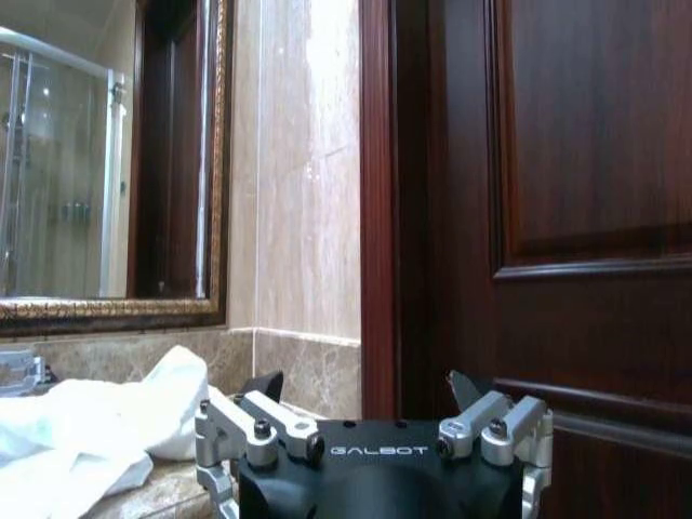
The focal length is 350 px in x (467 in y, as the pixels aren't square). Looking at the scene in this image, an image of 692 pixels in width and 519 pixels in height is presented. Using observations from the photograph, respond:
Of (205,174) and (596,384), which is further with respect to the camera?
(205,174)

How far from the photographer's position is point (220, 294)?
2.580 ft

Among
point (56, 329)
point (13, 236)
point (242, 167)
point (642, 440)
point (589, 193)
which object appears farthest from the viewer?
point (13, 236)

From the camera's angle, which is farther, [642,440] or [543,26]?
[543,26]

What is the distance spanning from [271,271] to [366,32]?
1.446 feet

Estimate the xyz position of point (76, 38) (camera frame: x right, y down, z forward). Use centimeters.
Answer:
(-164.3, -100.8, 206.6)

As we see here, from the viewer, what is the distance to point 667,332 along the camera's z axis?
1.344 feet

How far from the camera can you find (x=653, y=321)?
419 mm

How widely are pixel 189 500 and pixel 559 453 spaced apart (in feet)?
1.580

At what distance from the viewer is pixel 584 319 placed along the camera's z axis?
18.41 inches

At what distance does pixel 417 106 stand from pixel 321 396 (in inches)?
17.30

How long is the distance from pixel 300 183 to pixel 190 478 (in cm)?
48.3

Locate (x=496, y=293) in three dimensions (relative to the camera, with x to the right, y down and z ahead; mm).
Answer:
(231, 35, 551)

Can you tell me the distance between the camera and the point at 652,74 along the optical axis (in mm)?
432

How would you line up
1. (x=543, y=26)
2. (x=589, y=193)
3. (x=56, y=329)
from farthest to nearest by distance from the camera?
(x=56, y=329), (x=543, y=26), (x=589, y=193)

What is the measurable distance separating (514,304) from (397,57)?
1.185 ft

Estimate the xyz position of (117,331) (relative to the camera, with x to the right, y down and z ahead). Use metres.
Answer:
(-0.442, 0.096, 0.652)

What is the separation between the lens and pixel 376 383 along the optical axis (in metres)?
0.573

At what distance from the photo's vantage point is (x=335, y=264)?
67.9 centimetres

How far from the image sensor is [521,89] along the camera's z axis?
0.540m

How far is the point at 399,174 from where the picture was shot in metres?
0.590

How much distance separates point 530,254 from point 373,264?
24.1cm

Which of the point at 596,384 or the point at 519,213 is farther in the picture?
the point at 519,213
